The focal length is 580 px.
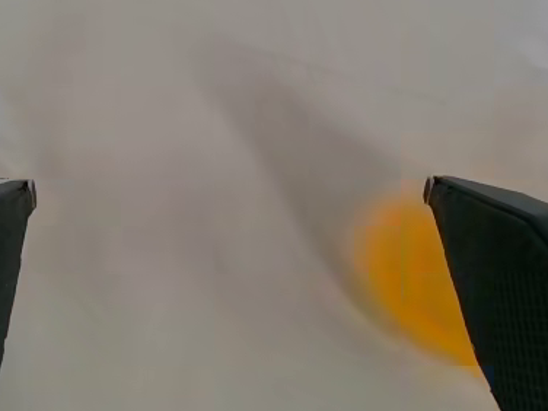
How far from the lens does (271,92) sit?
12.87 inches

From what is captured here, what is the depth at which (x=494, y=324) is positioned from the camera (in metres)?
0.086

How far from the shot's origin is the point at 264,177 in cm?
29.1

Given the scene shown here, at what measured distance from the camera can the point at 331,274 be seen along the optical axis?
26.3cm

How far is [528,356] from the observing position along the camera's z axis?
78 mm

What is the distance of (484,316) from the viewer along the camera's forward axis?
8.8 cm

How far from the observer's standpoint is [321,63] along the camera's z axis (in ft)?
1.141

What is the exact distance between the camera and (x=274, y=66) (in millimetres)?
341
